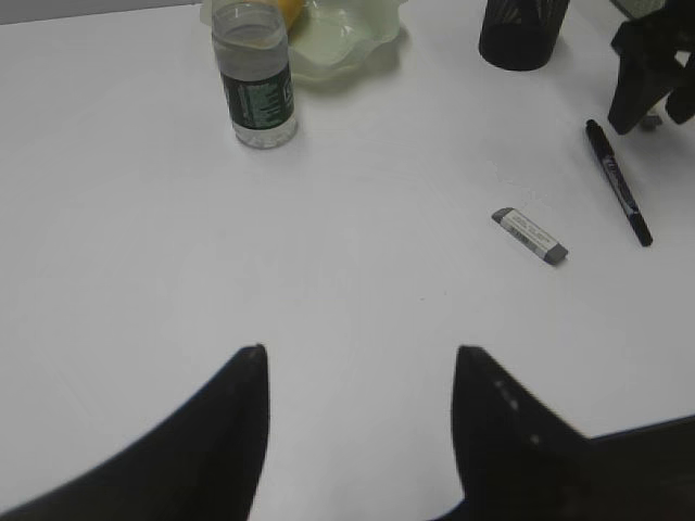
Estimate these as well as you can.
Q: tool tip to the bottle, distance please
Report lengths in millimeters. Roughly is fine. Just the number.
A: 356
